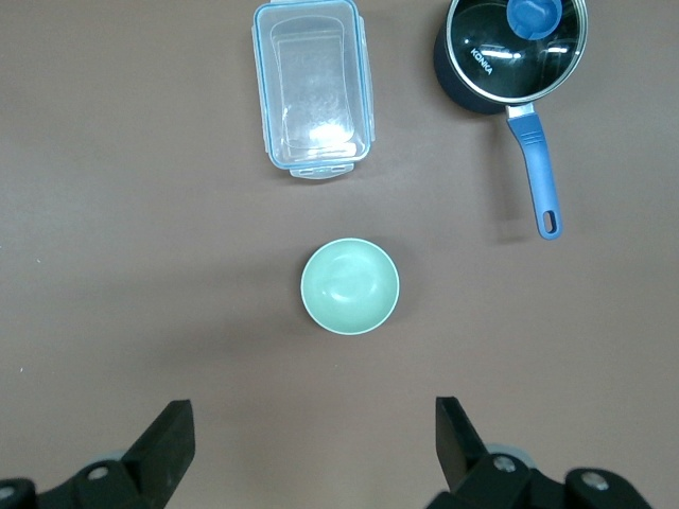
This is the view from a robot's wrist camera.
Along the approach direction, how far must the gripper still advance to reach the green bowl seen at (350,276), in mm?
442

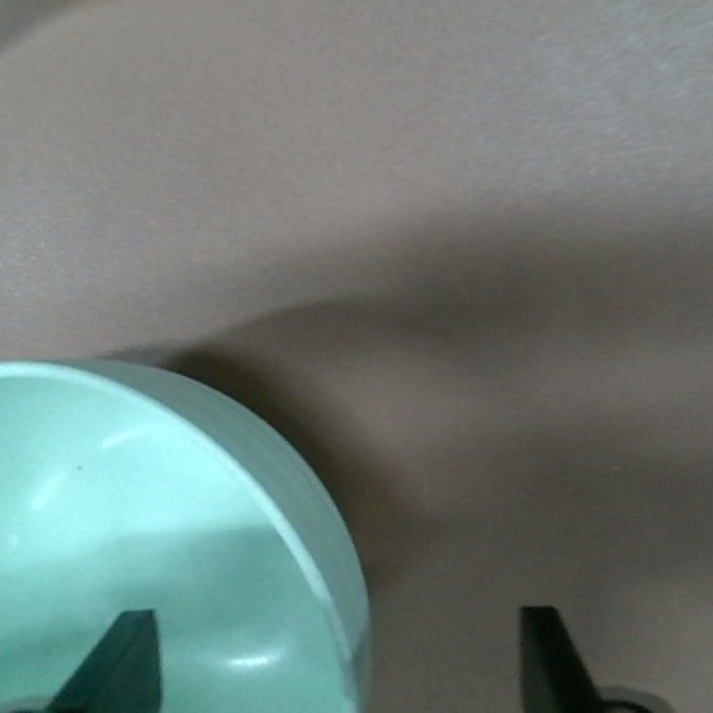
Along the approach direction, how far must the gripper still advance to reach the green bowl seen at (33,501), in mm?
52

